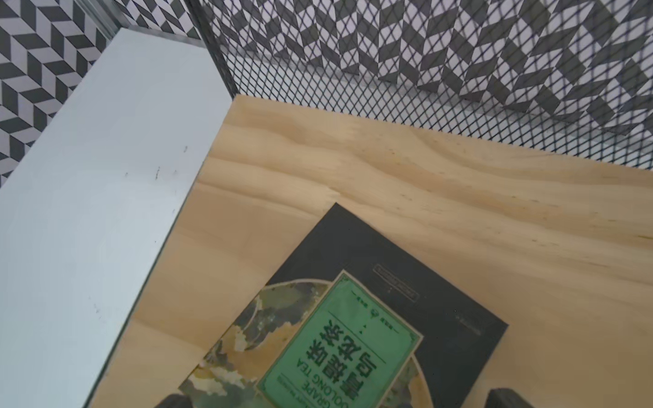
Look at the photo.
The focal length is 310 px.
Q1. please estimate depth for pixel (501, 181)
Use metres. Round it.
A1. Close to 0.16 m.

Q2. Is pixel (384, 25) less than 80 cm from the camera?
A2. yes

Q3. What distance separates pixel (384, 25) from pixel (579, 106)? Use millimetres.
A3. ~205 mm

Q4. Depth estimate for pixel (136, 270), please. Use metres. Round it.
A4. Roughly 0.30 m.

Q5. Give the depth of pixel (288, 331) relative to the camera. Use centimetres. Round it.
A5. Approximately 12 cm.

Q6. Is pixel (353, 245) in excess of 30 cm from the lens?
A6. no

